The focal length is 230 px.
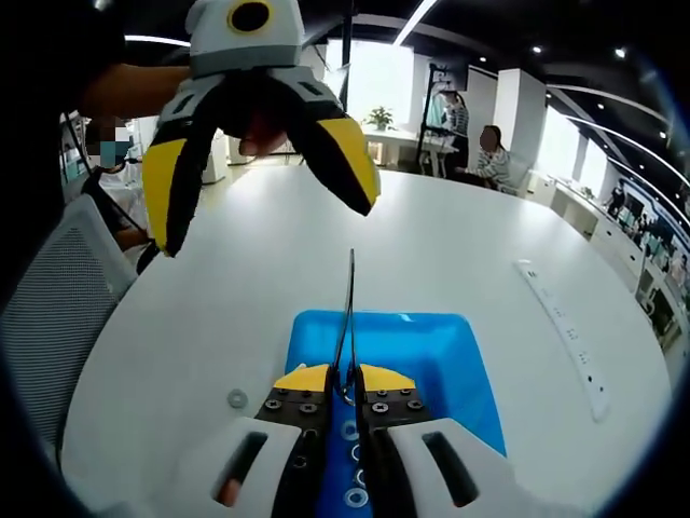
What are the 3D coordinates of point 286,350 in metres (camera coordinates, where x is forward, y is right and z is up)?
(0.178, -0.051, -0.072)

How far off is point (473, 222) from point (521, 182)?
2101 mm

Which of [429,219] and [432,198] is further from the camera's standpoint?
[432,198]

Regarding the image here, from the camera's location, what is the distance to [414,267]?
0.28m

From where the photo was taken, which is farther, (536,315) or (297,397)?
(536,315)

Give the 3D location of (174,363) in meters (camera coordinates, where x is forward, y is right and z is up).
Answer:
(0.146, -0.154, -0.088)

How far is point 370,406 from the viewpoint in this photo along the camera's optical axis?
0.07 m

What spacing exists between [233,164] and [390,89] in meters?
3.07

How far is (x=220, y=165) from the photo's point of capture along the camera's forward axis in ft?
9.32

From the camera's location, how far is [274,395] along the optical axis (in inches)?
2.92

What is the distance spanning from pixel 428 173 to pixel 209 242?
89.40 inches

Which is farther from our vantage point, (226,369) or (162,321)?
(162,321)

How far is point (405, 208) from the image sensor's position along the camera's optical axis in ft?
1.41

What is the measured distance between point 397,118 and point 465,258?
3.87 meters

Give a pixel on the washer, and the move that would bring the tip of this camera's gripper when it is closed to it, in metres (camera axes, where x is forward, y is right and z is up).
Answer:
(236, 398), offset (0.010, -0.087, -0.040)

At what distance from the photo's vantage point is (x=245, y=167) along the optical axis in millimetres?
3402

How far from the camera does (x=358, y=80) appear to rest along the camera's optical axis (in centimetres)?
282.4

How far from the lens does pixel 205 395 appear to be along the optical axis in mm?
131
